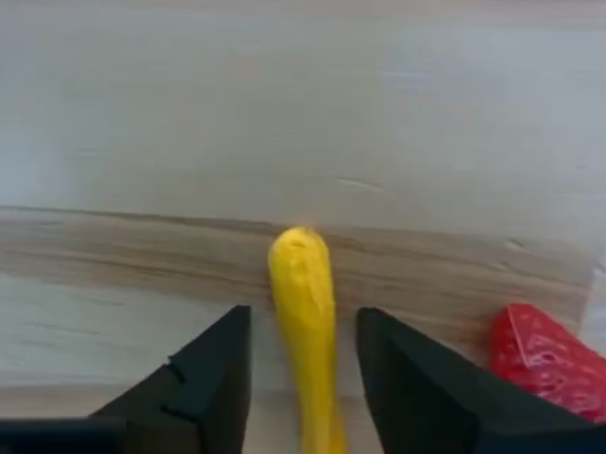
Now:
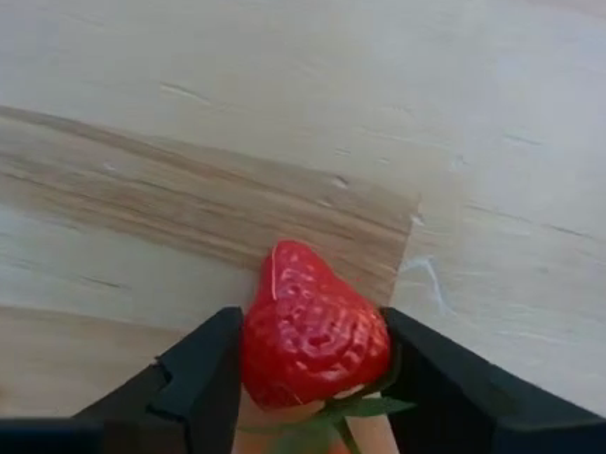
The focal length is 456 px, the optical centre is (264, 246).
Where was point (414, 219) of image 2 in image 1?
[596, 271]
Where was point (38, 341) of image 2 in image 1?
hidden
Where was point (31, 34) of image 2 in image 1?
[210, 150]
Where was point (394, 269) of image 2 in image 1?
[577, 322]
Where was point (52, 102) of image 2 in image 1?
[232, 207]
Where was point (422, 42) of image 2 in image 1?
[597, 95]
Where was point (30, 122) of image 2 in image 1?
[213, 226]
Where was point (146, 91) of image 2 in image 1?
[317, 185]
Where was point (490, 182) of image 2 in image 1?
out of view
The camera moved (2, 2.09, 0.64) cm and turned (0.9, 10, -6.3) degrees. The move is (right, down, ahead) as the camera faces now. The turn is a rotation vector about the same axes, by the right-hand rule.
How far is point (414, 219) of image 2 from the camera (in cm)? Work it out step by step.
Match in image 1: (596, 271)
Lens distortion: small
With the camera's turn undone = (596, 271) rotated by (-0.9, -10, 6.3) degrees = (483, 304)
Shift in y = 304 - 219 = 85 px
Pixels from centre = 304 - 246 = 58 px
Depth = (focal length * move down - pixels from centre * move ahead) / shift = (456 * 2.09 - 58 * 0.64) / 85 = (953.04 - 37.12) / 85 = 915.92 / 85 = 10.8 cm
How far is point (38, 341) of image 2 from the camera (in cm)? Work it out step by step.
Match in image 1: hidden, so can't triangulate
Depth by eye ~ 10.7 cm
